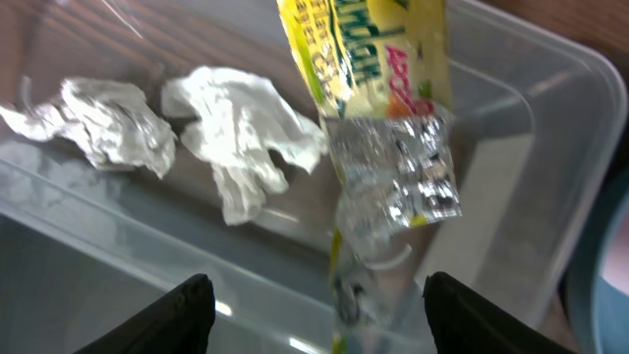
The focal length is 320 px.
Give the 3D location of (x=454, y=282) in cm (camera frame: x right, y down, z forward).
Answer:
(3.6, 2.8, 8.4)

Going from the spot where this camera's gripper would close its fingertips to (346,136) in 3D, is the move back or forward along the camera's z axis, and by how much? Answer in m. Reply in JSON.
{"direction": "forward", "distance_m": 0.020}

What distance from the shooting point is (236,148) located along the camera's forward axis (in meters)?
0.169

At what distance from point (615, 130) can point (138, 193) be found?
238 mm

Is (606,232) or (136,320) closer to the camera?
(136,320)

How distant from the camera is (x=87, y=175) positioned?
19.9cm

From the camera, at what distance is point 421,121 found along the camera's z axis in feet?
0.375

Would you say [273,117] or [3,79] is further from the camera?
[3,79]

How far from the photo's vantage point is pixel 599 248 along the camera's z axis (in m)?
0.155

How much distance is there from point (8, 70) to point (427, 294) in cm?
29.0

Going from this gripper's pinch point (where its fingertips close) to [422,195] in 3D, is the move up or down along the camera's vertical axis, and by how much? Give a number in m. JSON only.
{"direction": "up", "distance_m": 0.027}

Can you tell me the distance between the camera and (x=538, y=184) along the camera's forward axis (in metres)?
0.123

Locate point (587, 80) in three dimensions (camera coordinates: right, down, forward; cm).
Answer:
(9.3, -3.3, 10.8)

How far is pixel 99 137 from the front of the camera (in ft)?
0.587

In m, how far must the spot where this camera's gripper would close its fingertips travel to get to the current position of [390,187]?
0.048

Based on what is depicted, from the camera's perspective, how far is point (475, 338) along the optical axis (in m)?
0.068

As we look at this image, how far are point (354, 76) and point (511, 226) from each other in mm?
86

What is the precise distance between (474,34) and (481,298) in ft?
0.310

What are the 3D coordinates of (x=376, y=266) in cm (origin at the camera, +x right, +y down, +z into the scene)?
(3.8, 5.6, 20.1)

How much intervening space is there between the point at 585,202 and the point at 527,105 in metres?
0.050

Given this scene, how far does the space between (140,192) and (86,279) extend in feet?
0.229

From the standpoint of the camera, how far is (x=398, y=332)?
198 mm

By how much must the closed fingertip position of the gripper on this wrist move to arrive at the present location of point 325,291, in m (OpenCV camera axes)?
(0.006, 0.038, 0.106)

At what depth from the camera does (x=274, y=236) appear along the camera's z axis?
0.668 feet

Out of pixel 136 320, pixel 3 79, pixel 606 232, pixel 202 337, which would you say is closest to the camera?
pixel 136 320

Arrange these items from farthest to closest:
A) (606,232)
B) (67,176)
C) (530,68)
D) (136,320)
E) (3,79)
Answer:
(3,79)
(67,176)
(606,232)
(530,68)
(136,320)

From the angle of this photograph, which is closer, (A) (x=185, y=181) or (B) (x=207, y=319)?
(B) (x=207, y=319)
